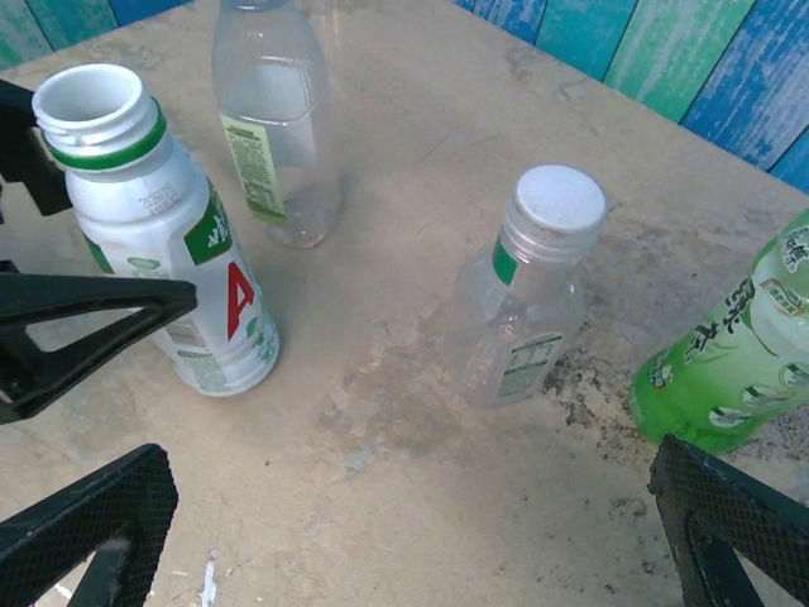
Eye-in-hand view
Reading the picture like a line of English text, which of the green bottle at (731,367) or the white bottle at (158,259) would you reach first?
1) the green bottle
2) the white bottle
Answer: 2)
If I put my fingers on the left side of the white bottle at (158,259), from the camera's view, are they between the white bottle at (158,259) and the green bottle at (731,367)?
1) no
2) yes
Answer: 1)
